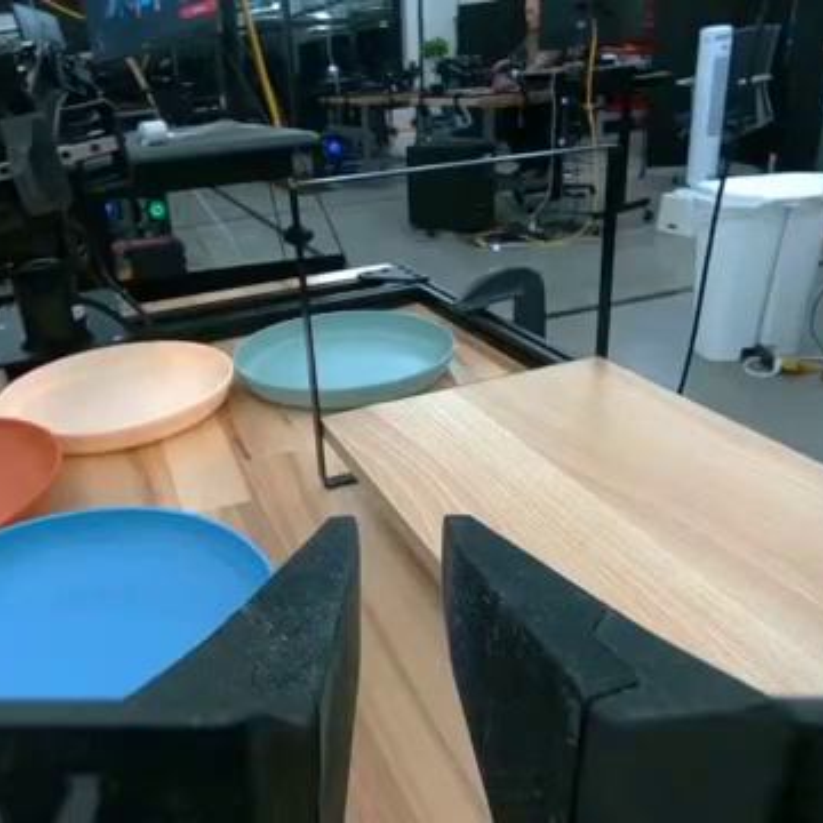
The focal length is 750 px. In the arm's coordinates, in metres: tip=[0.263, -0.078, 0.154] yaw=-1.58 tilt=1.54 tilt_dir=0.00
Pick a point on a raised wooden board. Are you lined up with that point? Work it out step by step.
Raised wooden board: at (643, 504)
Going straight down, the gripper lands: below the picture
Gap right in the picture: about 0.123 m
Gap up in the picture: about 0.214 m
Picture right, in the arm's axes = (cos(yaw), sin(yaw)) = (cos(-1.58), sin(-1.58)) = (-0.009, -1.000)
Picture up, in the arm's axes = (-sin(yaw), cos(yaw)) = (1.000, -0.009)
Move = gap right * picture right + gap up * picture up = 0.123 * (-0.009, -1.000) + 0.214 * (1.000, -0.009) = (0.213, -0.125) m
Target = tip + move = (0.263, -0.078) + (0.213, -0.125) = (0.476, -0.203) m
Distance to move = sqrt(0.213^2 + (-0.125)^2) = 0.247 m
Lined up (within 0.02 m)? 0.247 >= 0.02, so no
